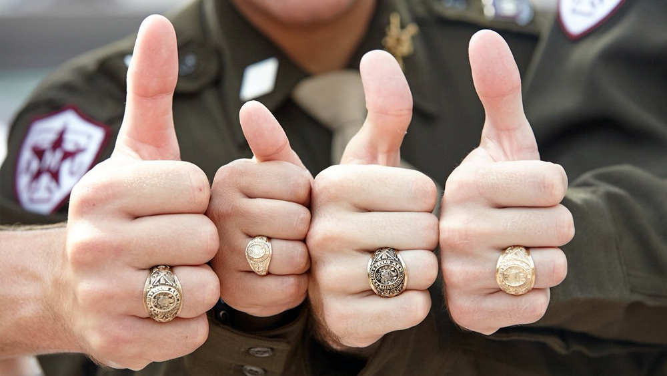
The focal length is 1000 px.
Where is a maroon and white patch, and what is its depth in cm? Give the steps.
Location: (57, 158)
Edge pixels: (25, 208), (83, 115)
Apparent span = sqrt((83 - 25)^2 + (208 - 115)^2) = 110 px
Physical span ≈ 6.9 cm
Depth = focal length * physical span / apparent span = 1000 * 6.9 / 110 = 62.7 cm
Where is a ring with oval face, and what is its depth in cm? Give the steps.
Location: (163, 294)
Edge pixels: (161, 265), (164, 322)
Apparent span = sqrt((164 - 161)^2 + (322 - 265)^2) = 57 px
Physical span ≈ 2.5 cm
Depth = focal length * physical span / apparent span = 1000 * 2.5 / 57 = 43.9 cm
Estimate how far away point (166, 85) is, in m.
0.472
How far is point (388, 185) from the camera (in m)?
0.457
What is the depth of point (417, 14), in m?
0.768
